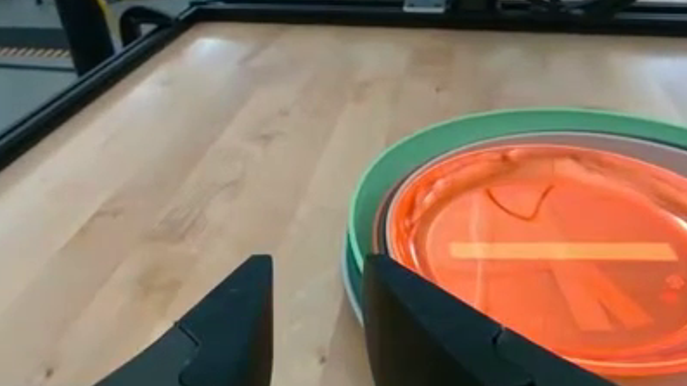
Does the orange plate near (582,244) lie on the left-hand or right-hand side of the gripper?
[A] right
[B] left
A
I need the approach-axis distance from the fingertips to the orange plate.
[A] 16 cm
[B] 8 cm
A
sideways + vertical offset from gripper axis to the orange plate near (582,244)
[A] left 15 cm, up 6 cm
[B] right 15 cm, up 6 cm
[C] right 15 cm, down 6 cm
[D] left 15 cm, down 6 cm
C
